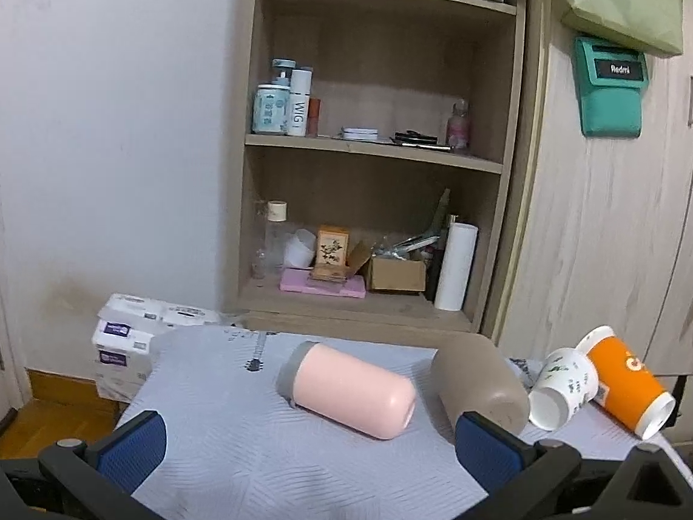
- If the image is given a quarter turn clockwise, would the pink cup @ [321, 379] end up above or below the orange cup @ [628, 393]?
- Above
- Sliding the orange cup @ [628, 393] straight sideways in the image until it meets the pink cup @ [321, 379], which direction would it travel: left or right?
- Left
